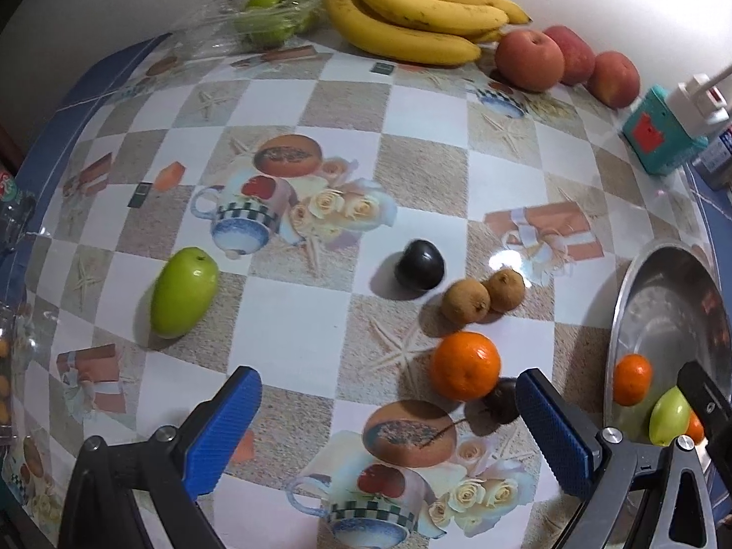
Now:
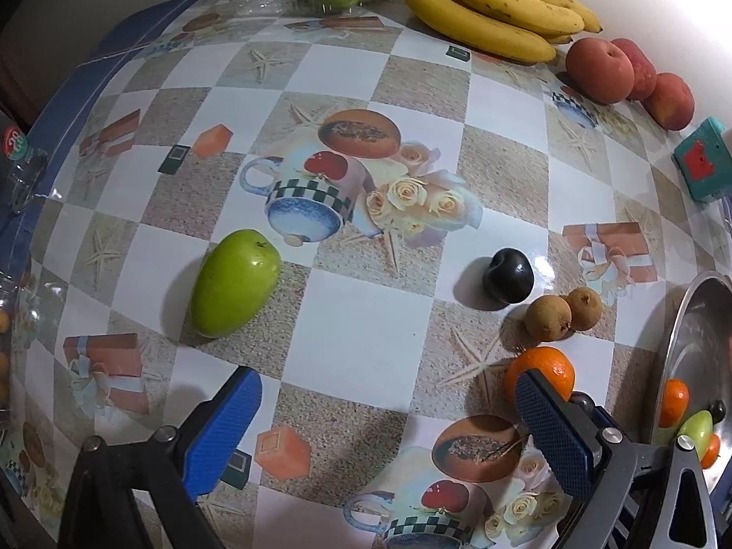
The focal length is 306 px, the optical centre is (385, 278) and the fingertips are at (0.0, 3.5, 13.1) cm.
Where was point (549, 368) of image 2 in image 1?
[473, 353]
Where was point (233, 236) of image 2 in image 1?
[179, 253]
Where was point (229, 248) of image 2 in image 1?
[175, 263]
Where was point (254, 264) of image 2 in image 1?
[195, 274]
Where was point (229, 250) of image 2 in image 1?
[175, 264]
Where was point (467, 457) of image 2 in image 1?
[398, 442]
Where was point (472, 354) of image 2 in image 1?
[392, 342]
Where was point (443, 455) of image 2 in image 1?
[373, 439]
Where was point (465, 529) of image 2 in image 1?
[408, 516]
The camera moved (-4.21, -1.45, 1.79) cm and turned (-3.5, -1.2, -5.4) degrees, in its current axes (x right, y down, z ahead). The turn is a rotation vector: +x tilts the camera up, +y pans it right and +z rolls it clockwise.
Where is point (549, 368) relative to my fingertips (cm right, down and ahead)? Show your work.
Same point in image 1: (473, 353)
Lens distortion: too large to triangulate
Depth ≈ 12.7 cm
Right of the camera ≈ 7.9 cm
Down from the camera ≈ 4.3 cm
Offset = (right, down, depth) − fingertips = (7.9, 4.3, 12.7) − (0.0, 3.5, 13.1) = (7.9, 0.8, -0.4) cm
Would the fingertips close on that exact spot? no
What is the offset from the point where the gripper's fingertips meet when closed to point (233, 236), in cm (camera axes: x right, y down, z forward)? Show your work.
Same point in image 1: (179, 253)
Lens distortion: too large to triangulate
Depth ≈ 12.8 cm
Right of the camera ≈ -7.0 cm
Down from the camera ≈ -1.9 cm
Offset = (right, down, depth) − fingertips = (-7.0, -1.9, 12.8) − (0.0, 3.5, 13.1) = (-7.0, -5.4, -0.3) cm
Would the fingertips close on that exact spot? no
